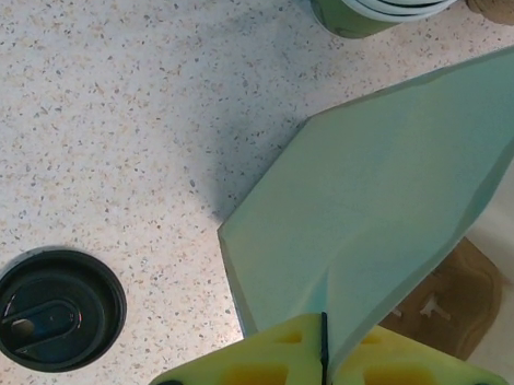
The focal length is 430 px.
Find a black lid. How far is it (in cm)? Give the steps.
Location: (57, 308)
Edges: (57, 249), (57, 371)
Span in pixels = 371 - 249 = 122 px
Actual span ~ 8.8 cm
Depth = focal length * actual span / span in pixels = 430 * 8.8 / 122 = 31.0 cm
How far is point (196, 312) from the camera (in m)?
0.332
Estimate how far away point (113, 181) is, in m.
0.311
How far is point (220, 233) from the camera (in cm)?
31.4
